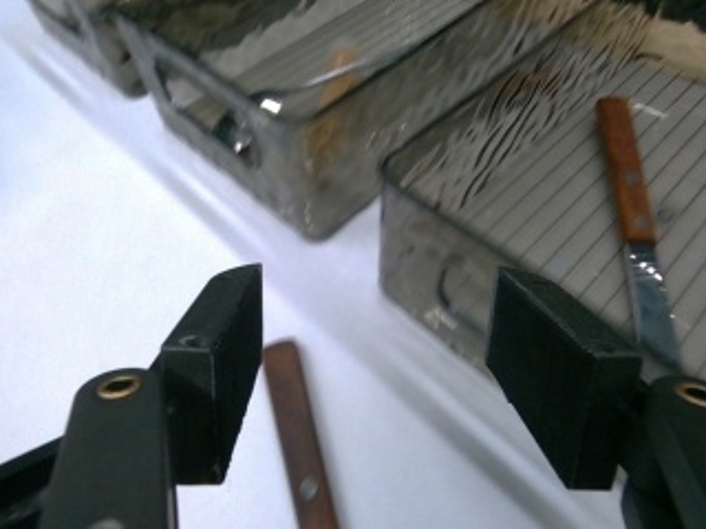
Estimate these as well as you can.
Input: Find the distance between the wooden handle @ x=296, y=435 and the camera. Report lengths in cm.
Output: 18.6
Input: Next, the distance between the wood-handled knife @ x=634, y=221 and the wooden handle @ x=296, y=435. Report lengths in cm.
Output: 18.1
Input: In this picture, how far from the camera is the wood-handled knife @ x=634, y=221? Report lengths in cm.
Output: 23.0
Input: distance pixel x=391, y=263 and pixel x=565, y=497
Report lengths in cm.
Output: 10.5
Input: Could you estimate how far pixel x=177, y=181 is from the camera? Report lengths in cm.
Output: 27.3
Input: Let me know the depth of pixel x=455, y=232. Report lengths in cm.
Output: 15.1
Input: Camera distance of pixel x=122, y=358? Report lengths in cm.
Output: 21.2
